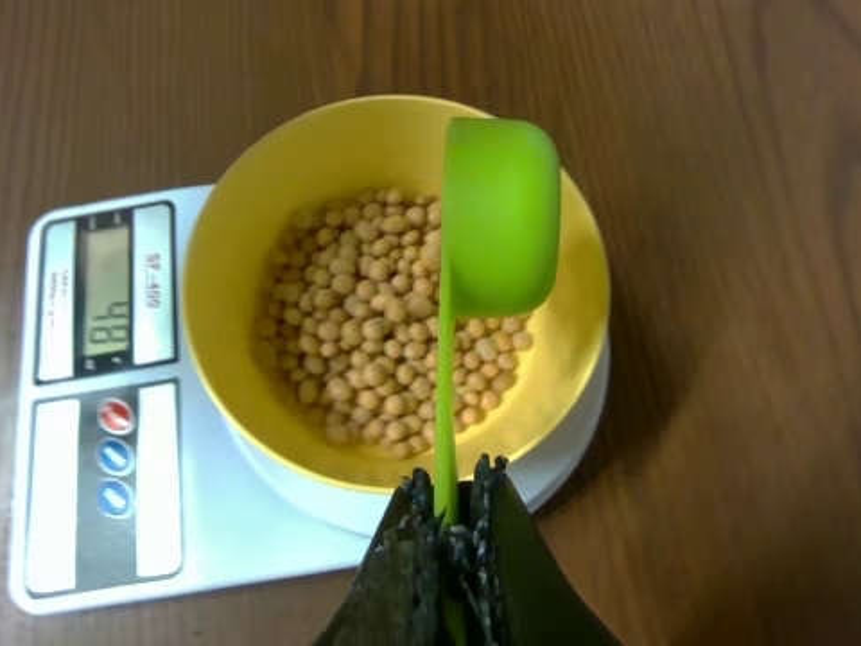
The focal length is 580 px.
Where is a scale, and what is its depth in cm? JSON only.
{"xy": [160, 514], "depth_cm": 19.8}
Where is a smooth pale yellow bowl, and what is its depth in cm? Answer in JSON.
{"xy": [366, 142], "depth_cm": 19.0}
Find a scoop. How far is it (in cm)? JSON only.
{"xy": [503, 164], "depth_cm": 11.4}
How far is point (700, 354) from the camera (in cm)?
24.9
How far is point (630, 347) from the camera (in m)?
0.248
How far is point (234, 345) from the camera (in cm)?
17.5
